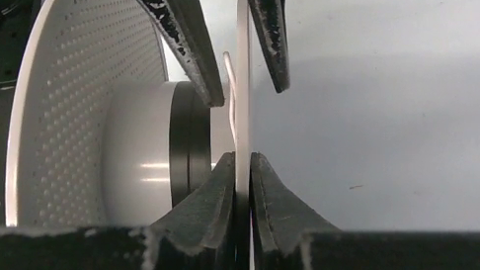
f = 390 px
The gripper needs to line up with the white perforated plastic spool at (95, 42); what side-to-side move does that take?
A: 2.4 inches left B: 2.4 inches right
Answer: A: 2.4 inches left
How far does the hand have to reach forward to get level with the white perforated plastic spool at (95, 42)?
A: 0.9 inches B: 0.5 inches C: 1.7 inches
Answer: C: 1.7 inches
